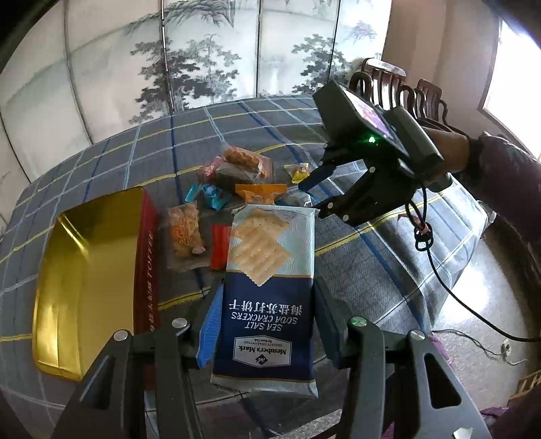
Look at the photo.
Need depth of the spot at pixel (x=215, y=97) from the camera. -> 36.3 inches.
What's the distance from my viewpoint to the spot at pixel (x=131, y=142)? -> 16.2 inches.
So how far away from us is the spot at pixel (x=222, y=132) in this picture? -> 16.6 inches.
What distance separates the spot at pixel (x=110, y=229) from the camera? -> 9.7 inches.
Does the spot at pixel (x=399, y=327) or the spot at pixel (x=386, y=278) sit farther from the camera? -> The spot at pixel (x=386, y=278).
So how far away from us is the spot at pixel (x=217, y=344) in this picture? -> 3.6 inches.
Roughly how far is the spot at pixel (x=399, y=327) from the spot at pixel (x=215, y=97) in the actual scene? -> 46.7 inches.
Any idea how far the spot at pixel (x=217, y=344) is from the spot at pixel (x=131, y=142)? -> 21.1 inches.
